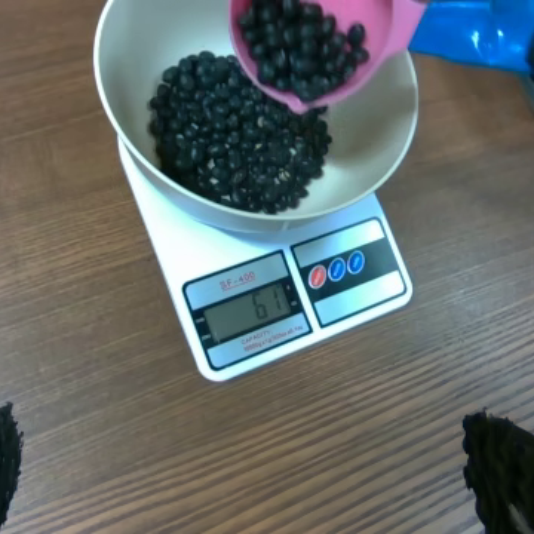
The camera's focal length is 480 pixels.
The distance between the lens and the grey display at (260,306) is 11.6 in.
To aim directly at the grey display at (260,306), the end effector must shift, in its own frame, down.
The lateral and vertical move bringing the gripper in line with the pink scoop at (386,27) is 2.1 in right and 2.9 in up.
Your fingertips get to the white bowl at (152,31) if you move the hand 2.2 in left, 2.9 in up and 9.0 in forward.
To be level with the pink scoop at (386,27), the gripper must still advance 5.7 in.
